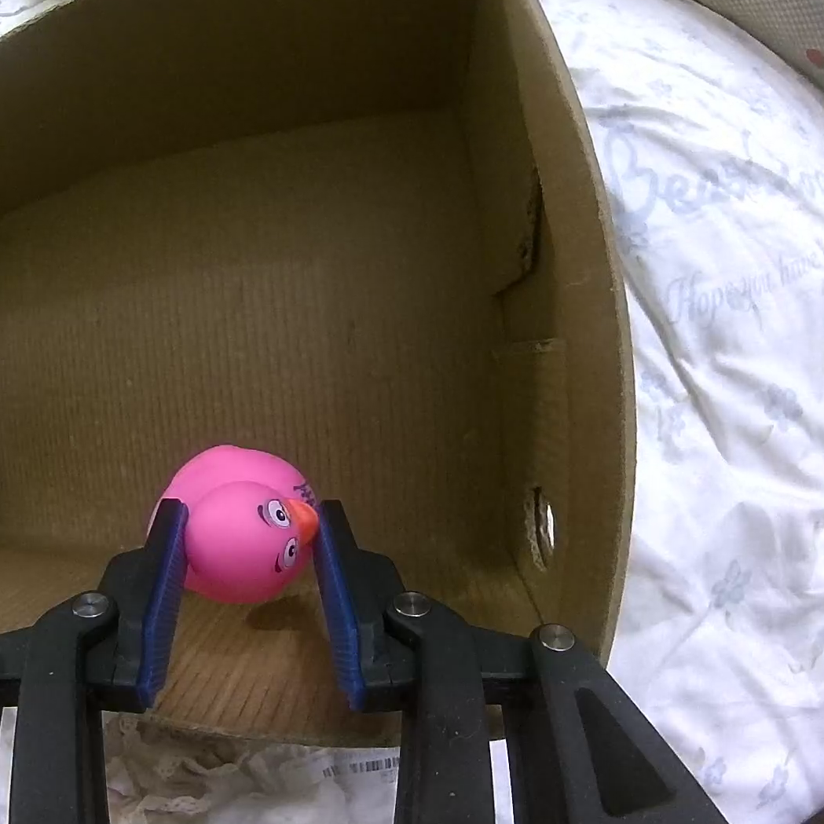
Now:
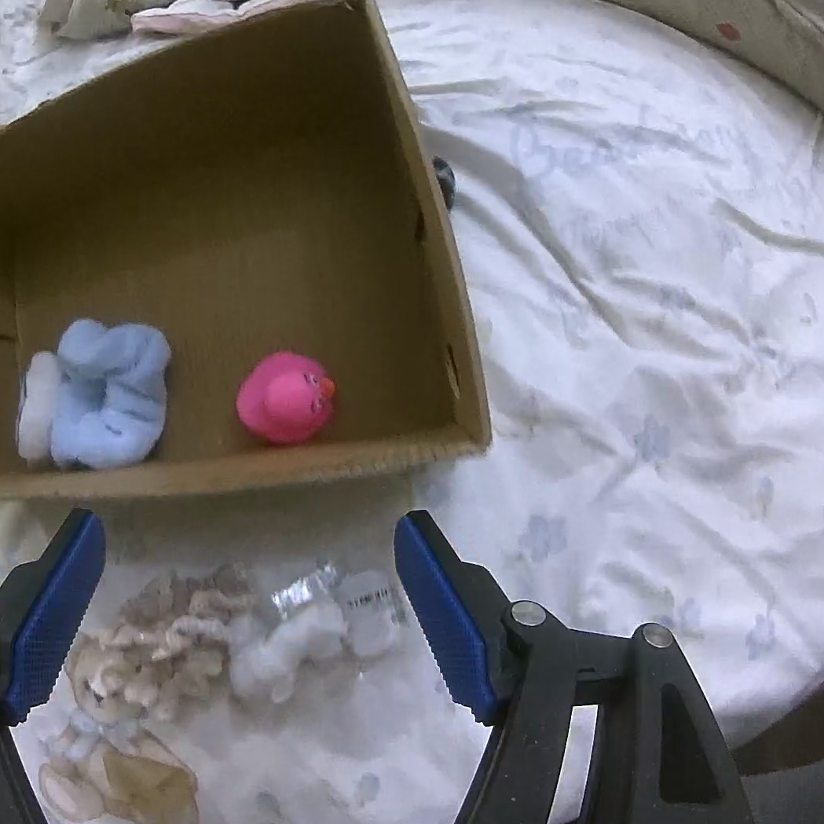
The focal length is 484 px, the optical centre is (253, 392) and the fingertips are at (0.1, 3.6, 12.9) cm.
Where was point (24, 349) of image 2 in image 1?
out of view
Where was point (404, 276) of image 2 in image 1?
[481, 349]
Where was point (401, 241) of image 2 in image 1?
[475, 292]
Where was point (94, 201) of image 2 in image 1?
[52, 192]
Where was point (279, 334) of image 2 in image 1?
[288, 410]
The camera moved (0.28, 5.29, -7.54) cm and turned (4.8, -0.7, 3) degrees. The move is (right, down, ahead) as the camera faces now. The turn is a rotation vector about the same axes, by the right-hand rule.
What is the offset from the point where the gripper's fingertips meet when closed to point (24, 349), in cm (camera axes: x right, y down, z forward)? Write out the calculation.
In image 1: out of view, so can't triangulate
Depth ≈ 31.7 cm
Right of the camera ≈ -16.3 cm
Down from the camera ≈ -3.1 cm
From the fingertips = (right, down, depth) - fingertips = (-16.3, -3.1, 31.7) - (0.1, 3.6, 12.9) = (-16.4, -6.7, 18.8) cm
Between the fingers? no
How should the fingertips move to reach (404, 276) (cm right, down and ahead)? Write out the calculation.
In image 1: (481, 349)
Lens distortion: significant, but it mostly cancels in the depth
Corrected for the turn = (481, 349) rotated by (-4.8, 0.7, -3) degrees = (486, 377)
Disparity in y = 377 - 276 = 101 px
Pixels from centre = 377 - 392 = -15 px
Depth = (focal length * move down - pixels from centre * move ahead) / disparity = (484 * 5.29 - (-15) * (-7.54)) / 101 = (2560.36 - 113.1) / 101 = 2447.26 / 101 = 24.2 cm
Right of the camera ≈ 8.1 cm
Down from the camera ≈ -6.2 cm
From the fingertips = (right, down, depth) - fingertips = (8.1, -6.2, 24.2) - (0.1, 3.6, 12.9) = (8.0, -9.8, 11.3) cm
Between the fingers? no
